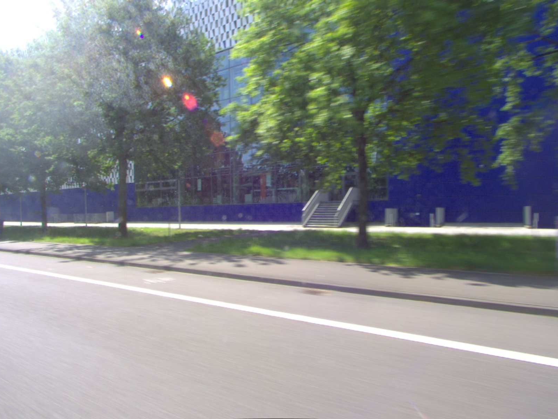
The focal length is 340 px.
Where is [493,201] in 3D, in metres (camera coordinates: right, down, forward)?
(14.29, -0.48, 23.01)

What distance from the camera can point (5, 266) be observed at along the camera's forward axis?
10.4m

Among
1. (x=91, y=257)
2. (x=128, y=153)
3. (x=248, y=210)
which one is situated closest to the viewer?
(x=91, y=257)

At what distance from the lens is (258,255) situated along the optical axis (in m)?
11.4

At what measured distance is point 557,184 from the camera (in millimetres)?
21223

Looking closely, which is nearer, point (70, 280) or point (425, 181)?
point (70, 280)

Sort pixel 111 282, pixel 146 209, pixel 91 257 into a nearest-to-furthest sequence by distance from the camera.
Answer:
1. pixel 111 282
2. pixel 91 257
3. pixel 146 209

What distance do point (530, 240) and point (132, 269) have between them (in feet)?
50.4

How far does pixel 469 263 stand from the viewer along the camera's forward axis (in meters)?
8.23

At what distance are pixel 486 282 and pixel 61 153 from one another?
80.4 ft

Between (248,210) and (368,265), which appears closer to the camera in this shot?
(368,265)

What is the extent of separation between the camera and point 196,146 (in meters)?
20.8

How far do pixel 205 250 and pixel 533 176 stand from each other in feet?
69.7

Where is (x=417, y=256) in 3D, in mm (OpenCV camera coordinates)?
(4465, 1440, 11048)

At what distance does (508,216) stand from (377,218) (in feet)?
27.9

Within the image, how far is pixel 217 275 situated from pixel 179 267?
141 centimetres

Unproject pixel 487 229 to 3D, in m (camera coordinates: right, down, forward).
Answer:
(12.12, 1.13, 20.04)

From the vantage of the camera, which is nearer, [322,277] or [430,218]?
[322,277]

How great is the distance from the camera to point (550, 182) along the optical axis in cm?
2142

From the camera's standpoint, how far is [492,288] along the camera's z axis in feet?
21.7

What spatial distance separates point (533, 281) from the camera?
7025 millimetres

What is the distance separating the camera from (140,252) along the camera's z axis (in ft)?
41.8

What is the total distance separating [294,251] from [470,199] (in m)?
17.9
